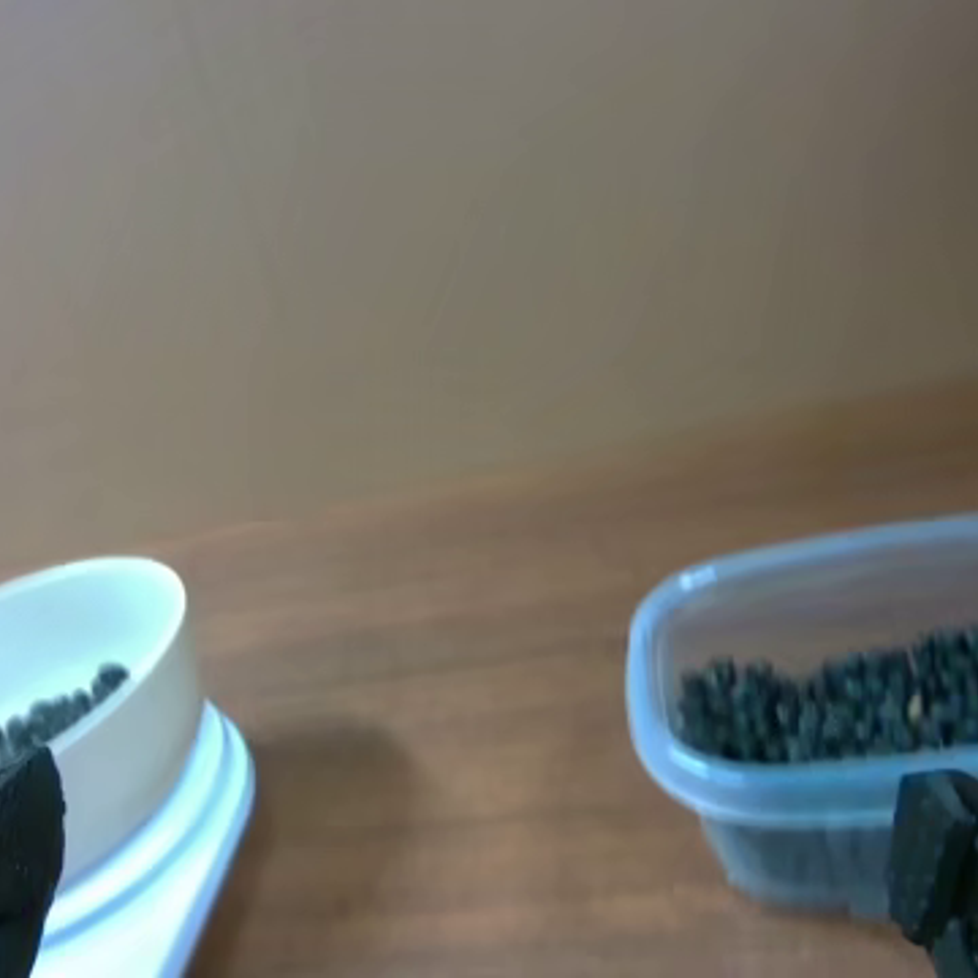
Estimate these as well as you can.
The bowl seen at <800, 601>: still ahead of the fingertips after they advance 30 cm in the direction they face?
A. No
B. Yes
A. No
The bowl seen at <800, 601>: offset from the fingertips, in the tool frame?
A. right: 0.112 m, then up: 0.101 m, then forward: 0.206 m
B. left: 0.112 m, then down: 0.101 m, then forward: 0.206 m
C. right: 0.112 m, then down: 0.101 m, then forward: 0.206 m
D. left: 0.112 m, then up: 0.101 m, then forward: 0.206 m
C. right: 0.112 m, then down: 0.101 m, then forward: 0.206 m
